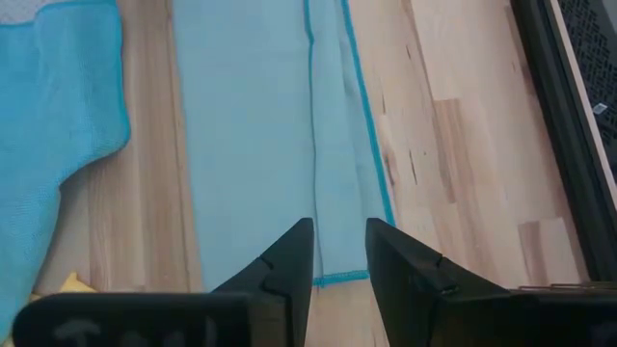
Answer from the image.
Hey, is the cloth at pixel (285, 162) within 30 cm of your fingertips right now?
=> yes
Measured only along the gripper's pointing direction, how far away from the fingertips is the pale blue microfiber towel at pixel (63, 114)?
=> 160 mm
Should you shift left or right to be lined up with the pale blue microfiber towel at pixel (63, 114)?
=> left
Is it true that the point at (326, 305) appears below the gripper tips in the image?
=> yes
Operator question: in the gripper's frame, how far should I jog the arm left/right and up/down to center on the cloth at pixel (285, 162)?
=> left by 31 mm and down by 27 mm
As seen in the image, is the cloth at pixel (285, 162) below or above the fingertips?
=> above
